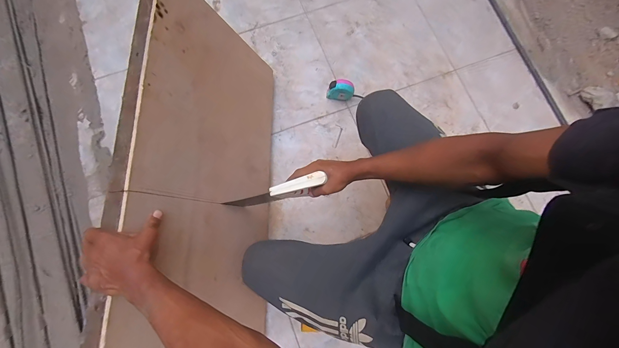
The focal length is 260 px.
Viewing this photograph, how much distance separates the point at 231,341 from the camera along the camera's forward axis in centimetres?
28.3

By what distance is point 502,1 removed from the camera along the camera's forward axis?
0.97 meters

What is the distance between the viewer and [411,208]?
0.54m

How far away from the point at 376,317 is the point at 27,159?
111.2 centimetres

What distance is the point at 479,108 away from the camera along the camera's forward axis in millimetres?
879

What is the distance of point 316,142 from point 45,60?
0.98m

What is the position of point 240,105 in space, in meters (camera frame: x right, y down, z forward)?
(-0.187, -0.186, 0.713)

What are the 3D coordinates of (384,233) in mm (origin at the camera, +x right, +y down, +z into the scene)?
(158, 124, 552)

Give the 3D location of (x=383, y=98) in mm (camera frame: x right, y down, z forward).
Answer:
(169, -173, 598)

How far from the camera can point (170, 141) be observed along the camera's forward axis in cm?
49.8

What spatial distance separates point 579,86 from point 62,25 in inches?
71.52

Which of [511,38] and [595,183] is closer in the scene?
[595,183]

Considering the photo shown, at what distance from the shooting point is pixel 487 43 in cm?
92.9

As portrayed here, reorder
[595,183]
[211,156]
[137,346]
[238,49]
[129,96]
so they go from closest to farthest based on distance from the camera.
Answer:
1. [595,183]
2. [137,346]
3. [129,96]
4. [211,156]
5. [238,49]

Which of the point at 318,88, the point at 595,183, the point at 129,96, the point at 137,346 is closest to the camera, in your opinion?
the point at 595,183

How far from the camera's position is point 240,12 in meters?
0.97

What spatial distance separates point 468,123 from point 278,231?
69.9 cm

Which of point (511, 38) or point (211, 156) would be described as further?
point (511, 38)

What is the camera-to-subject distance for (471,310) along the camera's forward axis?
0.32 m

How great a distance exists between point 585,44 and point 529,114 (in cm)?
41.8

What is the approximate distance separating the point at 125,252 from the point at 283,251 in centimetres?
28.7

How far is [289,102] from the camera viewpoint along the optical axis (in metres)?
0.88

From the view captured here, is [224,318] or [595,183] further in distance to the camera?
[224,318]
